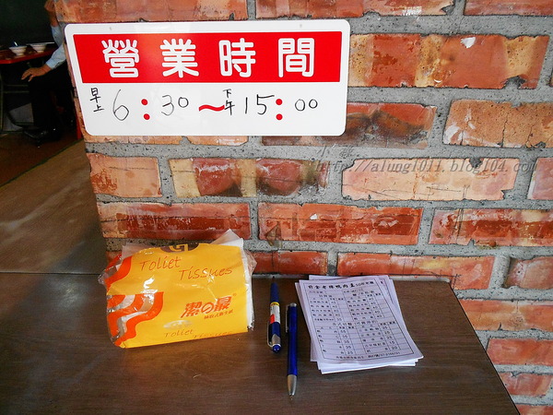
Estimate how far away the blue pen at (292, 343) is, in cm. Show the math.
Edges: (292, 303), (292, 396)
True size across the line of sight ≈ 10.2 cm
Size in the image = 396 − 303 = 93 px
Focal length ≈ 420 px
Distance = focal length × true size / size in the image = 420 × 10.2 / 93 = 46.1 cm
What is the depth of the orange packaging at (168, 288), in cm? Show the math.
Edges: (106, 300), (252, 277)
True size across the line of sight ≈ 17.3 cm
Size in the image = √((252 − 106)² + (300 − 277)²) = 148 px
Distance = focal length × true size / size in the image = 420 × 17.3 / 148 = 49.1 cm
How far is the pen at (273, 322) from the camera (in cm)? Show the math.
Edges: (272, 282), (274, 353)
True size across the line of sight ≈ 8.7 cm
Size in the image = √((274 − 272)² + (353 − 282)²) = 71 px
Distance = focal length × true size / size in the image = 420 × 8.7 / 71 = 51.5 cm
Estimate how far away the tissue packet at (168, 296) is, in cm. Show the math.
Edges: (106, 302), (251, 279)
True size across the line of sight ≈ 17.2 cm
Size in the image = √((251 − 106)² + (302 − 279)²) = 147 px
Distance = focal length × true size / size in the image = 420 × 17.2 / 147 = 49.1 cm
